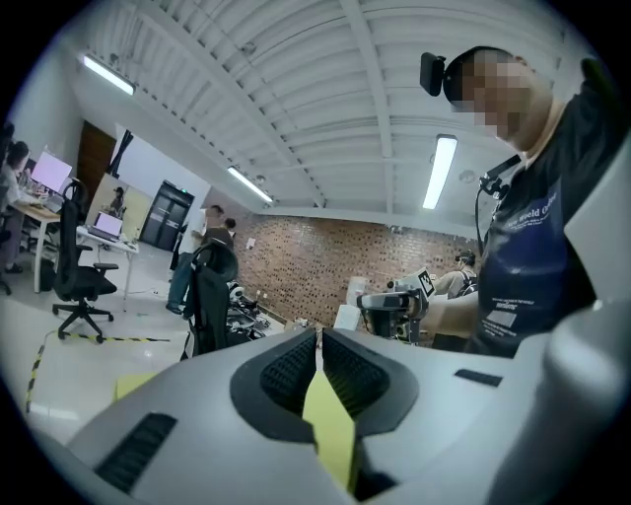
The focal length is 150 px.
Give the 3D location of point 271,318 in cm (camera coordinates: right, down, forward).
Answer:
(-103.1, 142.0, 310.6)

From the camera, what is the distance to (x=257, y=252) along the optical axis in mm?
3889

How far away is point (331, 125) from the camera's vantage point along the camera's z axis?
5.032ft

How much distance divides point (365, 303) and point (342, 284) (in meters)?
2.536

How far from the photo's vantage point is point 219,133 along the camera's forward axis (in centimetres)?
190.3

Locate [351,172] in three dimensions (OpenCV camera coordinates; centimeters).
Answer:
(56.4, -138.7, 229.0)

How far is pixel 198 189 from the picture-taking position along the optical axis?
6.347 meters

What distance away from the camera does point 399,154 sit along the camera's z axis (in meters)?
1.622

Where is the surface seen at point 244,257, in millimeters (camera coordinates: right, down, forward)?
(-2146, 98, 4081)

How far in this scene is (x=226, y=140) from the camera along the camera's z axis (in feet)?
6.793

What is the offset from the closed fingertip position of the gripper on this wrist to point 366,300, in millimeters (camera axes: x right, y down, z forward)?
(79, 29, 144)

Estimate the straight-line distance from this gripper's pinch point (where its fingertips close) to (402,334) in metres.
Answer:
0.262

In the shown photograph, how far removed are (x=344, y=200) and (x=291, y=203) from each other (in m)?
1.502

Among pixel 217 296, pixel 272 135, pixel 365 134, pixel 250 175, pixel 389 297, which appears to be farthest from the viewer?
pixel 250 175

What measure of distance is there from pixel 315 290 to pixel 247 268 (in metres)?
2.134

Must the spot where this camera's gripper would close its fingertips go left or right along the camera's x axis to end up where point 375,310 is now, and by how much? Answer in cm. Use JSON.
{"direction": "right", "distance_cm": 10.5}

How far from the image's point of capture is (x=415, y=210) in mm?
2491

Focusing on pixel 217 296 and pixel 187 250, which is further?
pixel 187 250

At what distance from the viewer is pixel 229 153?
241.1 centimetres

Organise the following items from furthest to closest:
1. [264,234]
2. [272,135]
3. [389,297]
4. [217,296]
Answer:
1. [264,234]
2. [272,135]
3. [217,296]
4. [389,297]

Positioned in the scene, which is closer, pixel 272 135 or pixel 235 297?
pixel 272 135

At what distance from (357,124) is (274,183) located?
2408 mm

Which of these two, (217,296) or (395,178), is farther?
(395,178)

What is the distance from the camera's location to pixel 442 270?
205.2cm

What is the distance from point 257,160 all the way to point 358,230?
2.421 meters

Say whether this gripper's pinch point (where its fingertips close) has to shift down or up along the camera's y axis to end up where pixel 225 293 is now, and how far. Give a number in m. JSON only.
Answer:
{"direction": "down", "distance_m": 0.089}

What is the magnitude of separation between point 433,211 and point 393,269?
1372 millimetres
